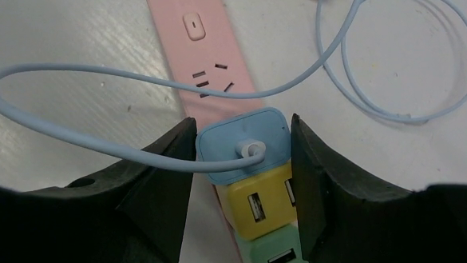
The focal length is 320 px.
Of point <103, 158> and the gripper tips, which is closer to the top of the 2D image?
The gripper tips.

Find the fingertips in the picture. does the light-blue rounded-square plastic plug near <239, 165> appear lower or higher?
Lower.

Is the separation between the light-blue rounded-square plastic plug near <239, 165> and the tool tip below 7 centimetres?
Yes.

